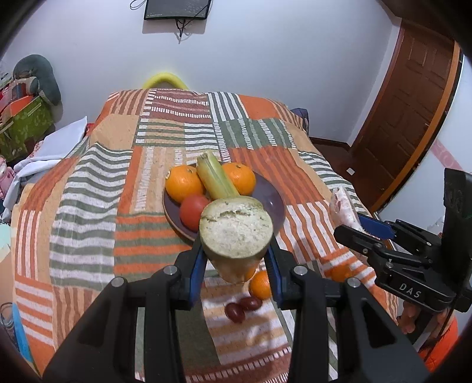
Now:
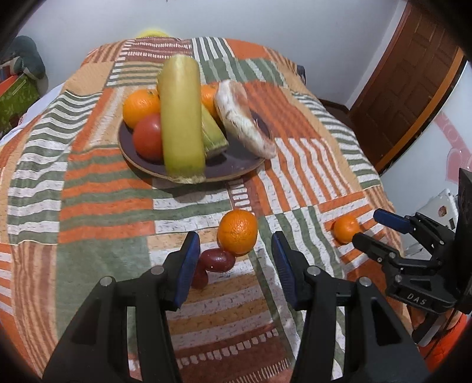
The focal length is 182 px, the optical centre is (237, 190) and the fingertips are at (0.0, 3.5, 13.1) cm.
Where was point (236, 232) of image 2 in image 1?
[263, 286]
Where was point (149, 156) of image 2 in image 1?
[194, 228]
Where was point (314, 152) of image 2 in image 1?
[317, 214]
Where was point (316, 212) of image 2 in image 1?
[318, 264]
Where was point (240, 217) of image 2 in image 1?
[266, 276]
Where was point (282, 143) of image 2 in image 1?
[292, 210]
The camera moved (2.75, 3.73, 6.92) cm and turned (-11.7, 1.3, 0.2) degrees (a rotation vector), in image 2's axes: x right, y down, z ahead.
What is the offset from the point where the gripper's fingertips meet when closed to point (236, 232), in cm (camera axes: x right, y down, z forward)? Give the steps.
Same point in image 1: (263, 286)
Lens distortion: too large to triangulate
Depth ≈ 13.5 cm
Right of the camera = (x − centre x) × depth / focal length = (236 − 237) × 13.5 / 182 = -0.1 cm
Down from the camera = (y − centre y) × depth / focal length = (232 − 190) × 13.5 / 182 = 3.1 cm
From the fingertips = (right, down, depth) − fingertips = (-0.1, 3.1, 13.5) − (0.0, 3.5, 13.1) = (-0.1, -0.4, 0.4) cm
Between the fingers? yes
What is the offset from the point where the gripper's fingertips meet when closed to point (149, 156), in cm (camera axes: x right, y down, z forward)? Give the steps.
Same point in image 1: (194, 228)
Lens distortion: too large to triangulate
Depth ≈ 15.9 cm
Right of the camera ≈ -8.5 cm
Down from the camera ≈ -3.3 cm
From the fingertips = (right, down, depth) − fingertips = (-8.5, -3.3, 15.9) − (0.0, 3.5, 13.1) = (-8.5, -6.8, 2.8) cm
Between the fingers? no
